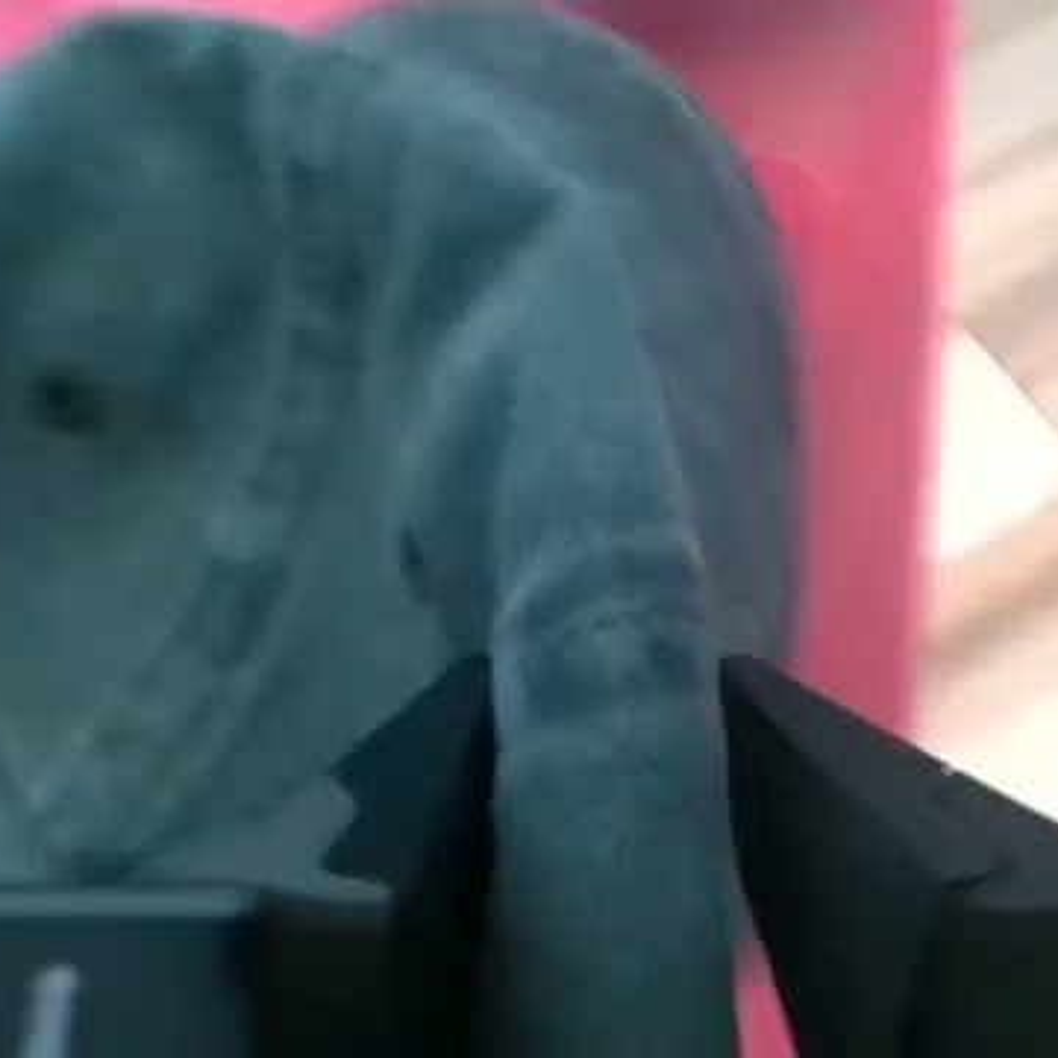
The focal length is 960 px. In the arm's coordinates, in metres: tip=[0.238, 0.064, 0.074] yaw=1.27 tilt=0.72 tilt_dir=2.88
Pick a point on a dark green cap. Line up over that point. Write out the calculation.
Dark green cap: at (601, 736)
Where the gripper would land: (613, 704)
Offset right in the picture: about -0.003 m
Offset up in the picture: about -0.007 m
Picture right, in the arm's axes = (cos(yaw), sin(yaw)) = (cos(1.27), sin(1.27)) = (0.296, 0.955)
Picture up, in the arm's axes = (-sin(yaw), cos(yaw)) = (-0.955, 0.296)
Move = offset right * picture right + offset up * picture up = -0.003 * (0.296, 0.955) + (-0.007) * (-0.955, 0.296) = (0.006, -0.005) m
Target = tip + move = (0.238, 0.064) + (0.006, -0.005) = (0.244, 0.059) m
Length of the move = sqrt(0.006^2 + (-0.005)^2) = 0.008 m
Lined up already (within 0.02 m)? 0.008 < 0.02, so yes
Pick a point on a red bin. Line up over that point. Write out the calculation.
Red bin: at (871, 265)
Where the gripper would land: (613, 704)
Offset right in the picture: about 0.068 m
Offset up in the picture: about 0.118 m
Picture right, in the arm's axes = (cos(yaw), sin(yaw)) = (cos(1.27), sin(1.27)) = (0.296, 0.955)
Picture up, in the arm's axes = (-sin(yaw), cos(yaw)) = (-0.955, 0.296)
Move = offset right * picture right + offset up * picture up = 0.068 * (0.296, 0.955) + 0.118 * (-0.955, 0.296) = (-0.093, 0.100) m
Target = tip + move = (0.238, 0.064) + (-0.093, 0.100) = (0.145, 0.164) m
Length of the move = sqrt((-0.093)^2 + 0.100^2) = 0.137 m
Lined up already (within 0.02 m)? 0.137 >= 0.02, so no
